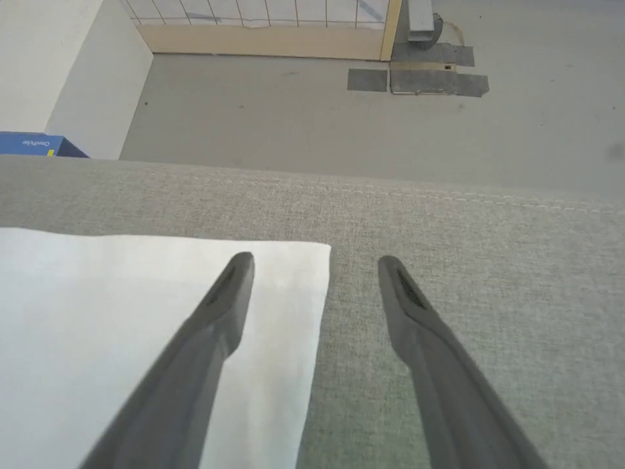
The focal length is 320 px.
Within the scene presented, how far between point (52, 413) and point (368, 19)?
24.14 inches

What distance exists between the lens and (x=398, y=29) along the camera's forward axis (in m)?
0.575

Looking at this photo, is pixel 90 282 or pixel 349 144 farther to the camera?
pixel 349 144

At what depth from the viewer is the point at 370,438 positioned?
0.105 meters

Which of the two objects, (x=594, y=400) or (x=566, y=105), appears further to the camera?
(x=566, y=105)

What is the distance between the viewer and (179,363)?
2.70 inches

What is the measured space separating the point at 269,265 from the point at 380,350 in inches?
2.06

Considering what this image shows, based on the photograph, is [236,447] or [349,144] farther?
[349,144]

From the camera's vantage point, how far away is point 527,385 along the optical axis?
0.111 m

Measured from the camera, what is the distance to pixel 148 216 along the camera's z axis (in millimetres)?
148

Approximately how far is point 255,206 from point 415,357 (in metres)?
0.098

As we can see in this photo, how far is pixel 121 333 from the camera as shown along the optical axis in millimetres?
119

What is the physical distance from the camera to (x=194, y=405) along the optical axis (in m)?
0.065

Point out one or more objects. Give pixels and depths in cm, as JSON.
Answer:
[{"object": "grey table", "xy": [506, 260], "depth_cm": 13.3}]

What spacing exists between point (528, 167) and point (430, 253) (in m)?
0.513

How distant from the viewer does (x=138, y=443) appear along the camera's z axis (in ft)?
0.174

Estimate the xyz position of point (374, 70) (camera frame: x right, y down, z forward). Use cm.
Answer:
(11.7, -30.6, 60.0)

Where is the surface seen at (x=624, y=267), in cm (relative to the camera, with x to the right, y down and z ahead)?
(12.9, 1.4, 13.2)
